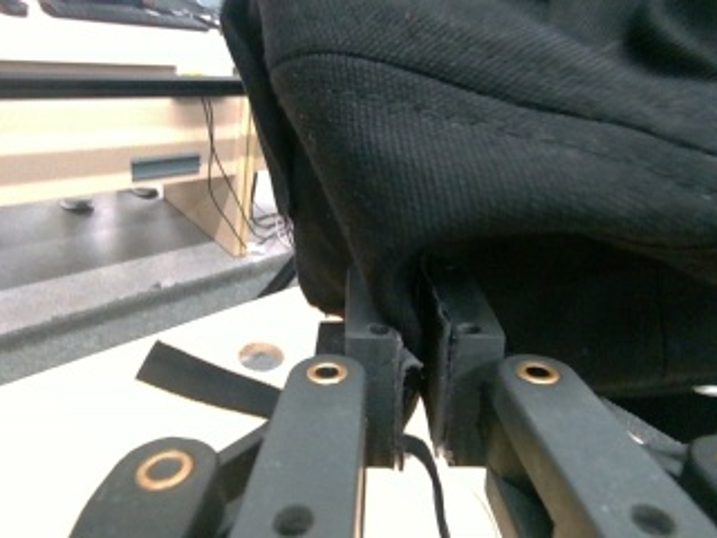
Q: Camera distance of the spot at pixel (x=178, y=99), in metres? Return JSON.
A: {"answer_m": 1.370}
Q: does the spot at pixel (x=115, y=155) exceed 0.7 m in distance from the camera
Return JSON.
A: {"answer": true}
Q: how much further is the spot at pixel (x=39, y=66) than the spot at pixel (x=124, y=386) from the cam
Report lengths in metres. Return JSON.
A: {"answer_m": 0.723}
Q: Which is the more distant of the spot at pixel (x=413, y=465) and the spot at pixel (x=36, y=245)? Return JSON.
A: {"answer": "spot at pixel (x=36, y=245)"}
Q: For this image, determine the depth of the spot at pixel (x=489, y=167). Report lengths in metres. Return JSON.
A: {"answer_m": 0.075}
